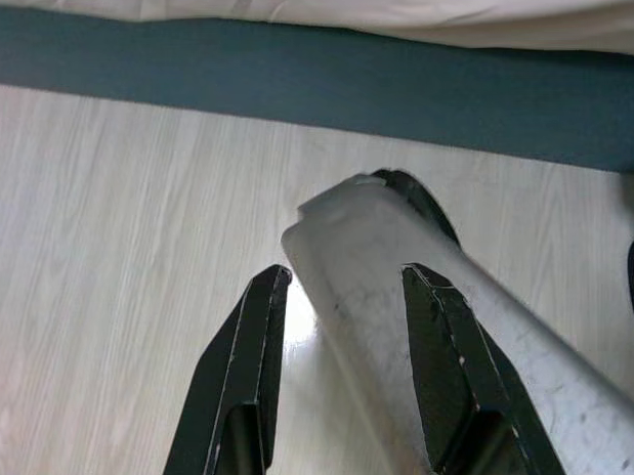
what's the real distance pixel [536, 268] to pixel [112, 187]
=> ~0.545 metres
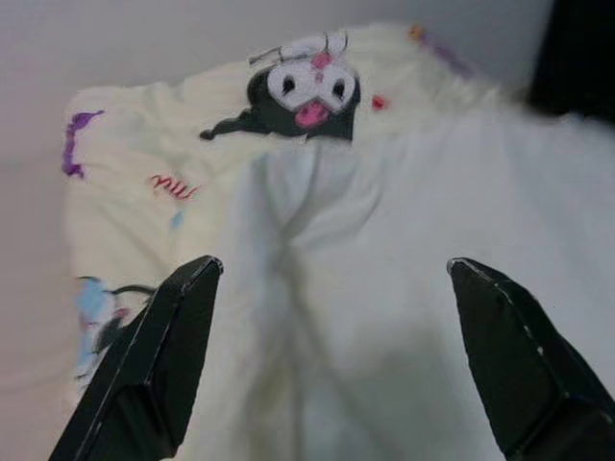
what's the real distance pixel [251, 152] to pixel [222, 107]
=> ~0.116 metres
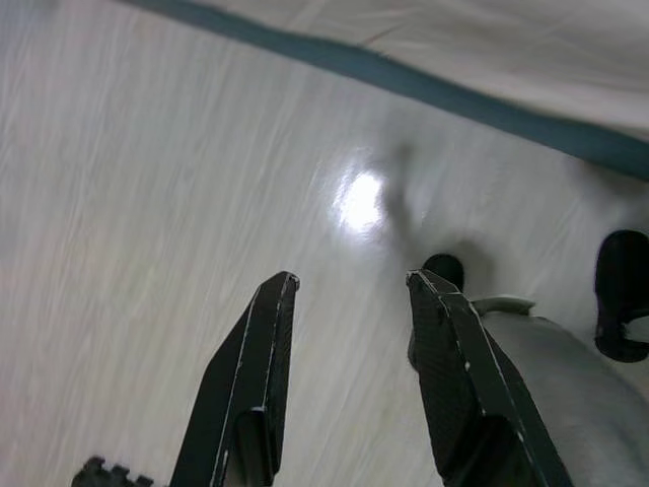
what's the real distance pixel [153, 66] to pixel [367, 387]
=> ~0.655 metres
